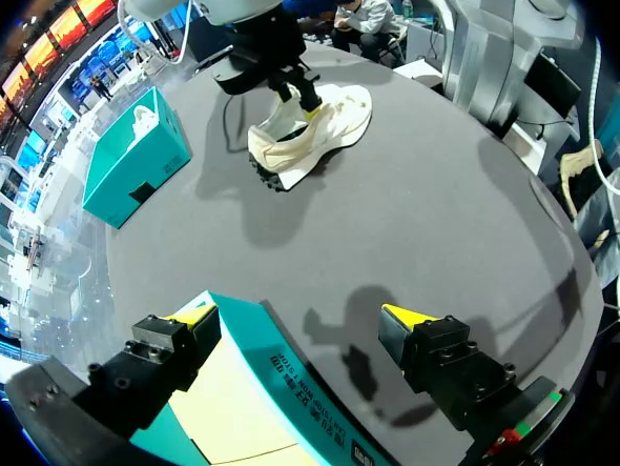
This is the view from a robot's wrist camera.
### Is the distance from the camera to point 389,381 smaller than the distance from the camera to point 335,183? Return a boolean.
true

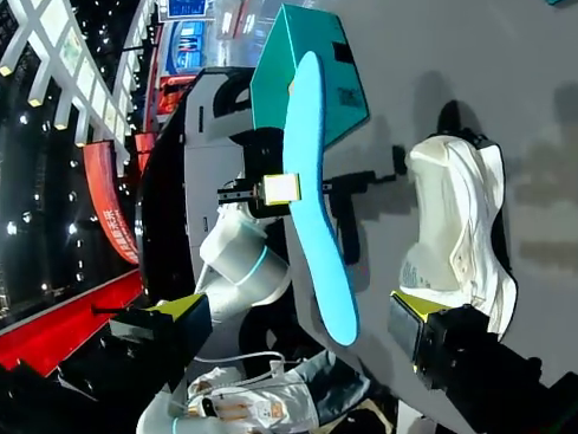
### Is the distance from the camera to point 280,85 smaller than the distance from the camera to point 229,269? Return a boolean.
false

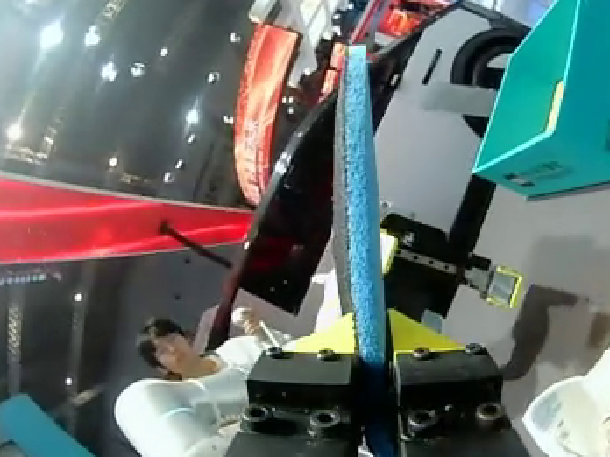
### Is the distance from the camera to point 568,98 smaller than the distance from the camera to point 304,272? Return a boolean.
true

